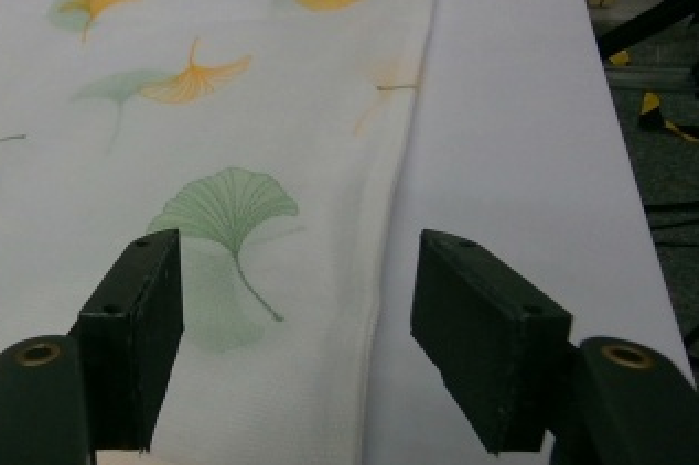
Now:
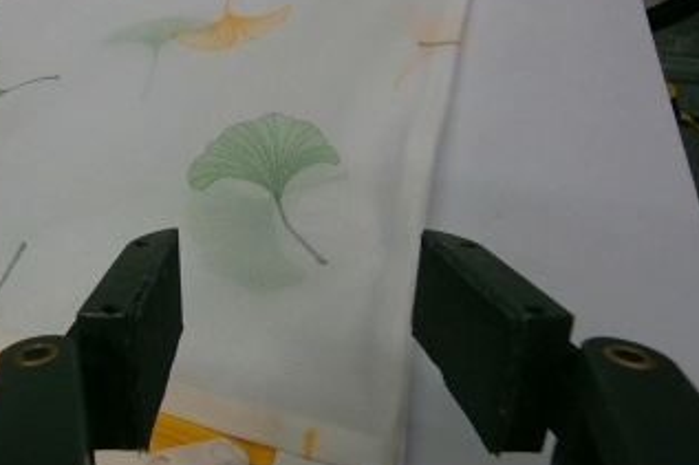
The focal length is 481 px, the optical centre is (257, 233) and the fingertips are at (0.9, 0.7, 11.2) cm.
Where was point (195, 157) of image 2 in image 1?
[153, 217]
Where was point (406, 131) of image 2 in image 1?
[364, 177]
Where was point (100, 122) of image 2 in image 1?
[64, 181]
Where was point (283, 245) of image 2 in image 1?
[241, 303]
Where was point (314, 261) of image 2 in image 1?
[270, 318]
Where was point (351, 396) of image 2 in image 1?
[304, 460]
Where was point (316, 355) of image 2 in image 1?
[270, 418]
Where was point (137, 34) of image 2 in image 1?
[104, 88]
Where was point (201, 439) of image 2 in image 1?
out of view
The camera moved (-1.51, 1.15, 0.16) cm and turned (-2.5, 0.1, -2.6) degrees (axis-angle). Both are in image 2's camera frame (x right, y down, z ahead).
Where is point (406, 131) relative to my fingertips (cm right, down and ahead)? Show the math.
Same point in image 1: (364, 177)
Lens distortion: small
Without the rotation = (364, 177) rotated by (2.5, -0.1, 2.6) degrees = (367, 161)
Disparity in x = 367 - 406 = -39 px
Pixels from centre = 367 - 257 = 110 px
Depth = (focal length * move right - pixels from centre * move ahead) / disparity = (481 * (-1.51) - 110 * 0.16) / (-39) = (-726.31 - 17.6) / (-39) = -743.91 / (-39) = 19.1 cm
Right of the camera = (x - centre x) * depth / focal length = (406 - 257) * 19.1 / 481 = 5.9 cm
Down from the camera = (y - centre y) * depth / focal length = (131 - 233) * 19.1 / 481 = -4.1 cm
From the fingertips = (right, down, depth) - fingertips = (5.9, -4.1, 19.1) - (0.9, 0.7, 11.2) = (5.0, -4.8, 7.9) cm
Between the fingers? no
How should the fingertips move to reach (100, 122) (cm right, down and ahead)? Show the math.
Same point in image 1: (64, 181)
Lens distortion: small
Without the rotation = (64, 181) rotated by (2.5, -0.1, 2.6) degrees = (65, 151)
Disparity in x = 65 - 100 = -35 px
Pixels from centre = 65 - 257 = -192 px
Depth = (focal length * move right - pixels from centre * move ahead) / disparity = (481 * (-1.51) - (-192) * 0.16) / (-35) = (-726.31 - (-30.72)) / (-35) = -695.59 / (-35) = 19.9 cm
Right of the camera = (x - centre x) * depth / focal length = (100 - 257) * 19.9 / 481 = -6.5 cm
Down from the camera = (y - centre y) * depth / focal length = (122 - 233) * 19.9 / 481 = -4.6 cm
From the fingertips = (right, down, depth) - fingertips = (-6.5, -4.6, 19.9) - (0.9, 0.7, 11.2) = (-7.4, -5.3, 8.7) cm
Between the fingers? no
